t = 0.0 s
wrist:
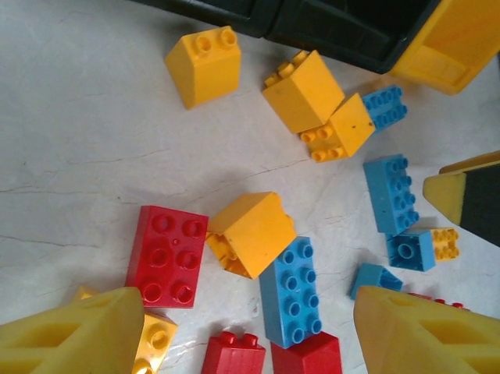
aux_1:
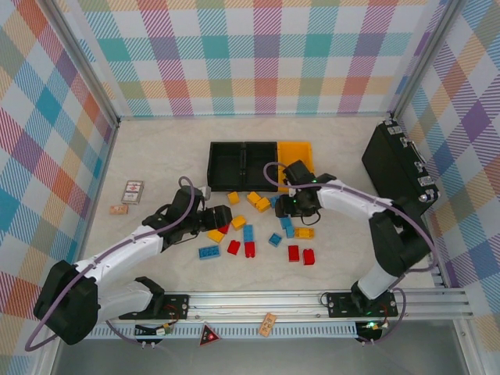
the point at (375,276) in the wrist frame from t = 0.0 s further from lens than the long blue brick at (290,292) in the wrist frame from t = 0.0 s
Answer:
yes
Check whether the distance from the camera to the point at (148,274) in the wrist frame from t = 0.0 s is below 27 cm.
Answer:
yes
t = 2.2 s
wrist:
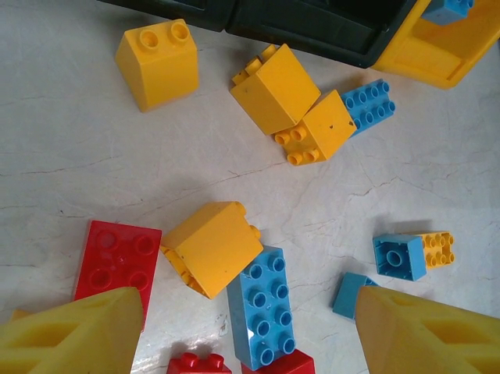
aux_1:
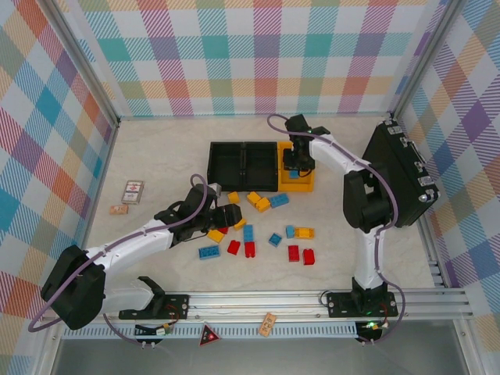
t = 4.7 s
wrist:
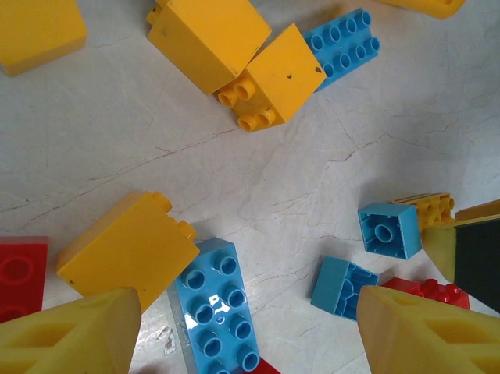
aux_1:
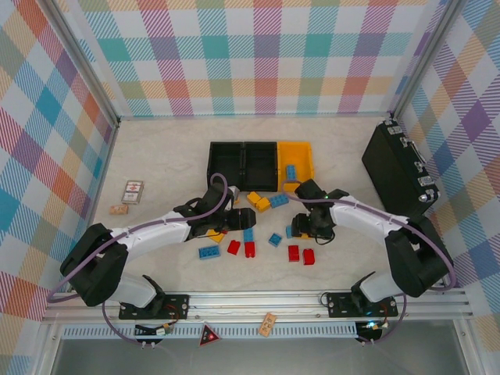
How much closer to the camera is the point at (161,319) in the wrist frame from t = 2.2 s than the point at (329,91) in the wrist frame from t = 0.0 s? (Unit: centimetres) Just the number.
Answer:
3.8
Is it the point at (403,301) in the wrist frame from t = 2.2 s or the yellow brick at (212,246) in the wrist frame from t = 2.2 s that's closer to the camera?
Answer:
point at (403,301) in the wrist frame from t = 2.2 s
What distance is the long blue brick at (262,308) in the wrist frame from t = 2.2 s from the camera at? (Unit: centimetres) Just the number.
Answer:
16.9
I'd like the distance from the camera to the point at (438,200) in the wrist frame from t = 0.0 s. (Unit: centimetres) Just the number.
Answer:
20.8
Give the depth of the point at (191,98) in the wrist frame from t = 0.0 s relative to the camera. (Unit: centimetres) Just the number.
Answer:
17.0
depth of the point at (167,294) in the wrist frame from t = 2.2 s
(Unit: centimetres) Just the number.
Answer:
16.6
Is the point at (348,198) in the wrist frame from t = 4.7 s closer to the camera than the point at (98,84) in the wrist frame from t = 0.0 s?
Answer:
no
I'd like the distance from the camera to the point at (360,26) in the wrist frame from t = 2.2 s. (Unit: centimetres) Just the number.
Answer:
19.9
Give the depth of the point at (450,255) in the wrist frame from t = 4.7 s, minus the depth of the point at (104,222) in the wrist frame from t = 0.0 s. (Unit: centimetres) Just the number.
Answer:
2.8
